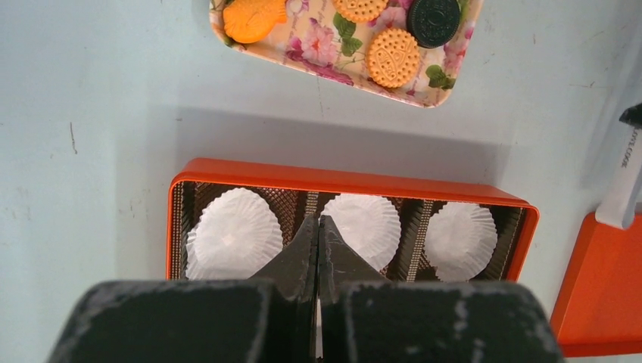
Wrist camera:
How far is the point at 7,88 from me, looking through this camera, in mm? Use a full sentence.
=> The point at 7,88 appears at a camera distance of 243 millimetres.
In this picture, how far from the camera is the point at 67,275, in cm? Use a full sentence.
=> The depth of the point at 67,275 is 28.9 centimetres.
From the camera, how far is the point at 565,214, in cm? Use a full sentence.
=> The point at 565,214 is at a depth of 37.7 centimetres.
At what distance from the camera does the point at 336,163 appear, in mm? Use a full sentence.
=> The camera sees the point at 336,163 at a depth of 307 millimetres.
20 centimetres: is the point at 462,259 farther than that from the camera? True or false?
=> True.
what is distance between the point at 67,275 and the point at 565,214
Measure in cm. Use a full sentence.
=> Between the point at 67,275 and the point at 565,214, the distance is 52.3 centimetres.
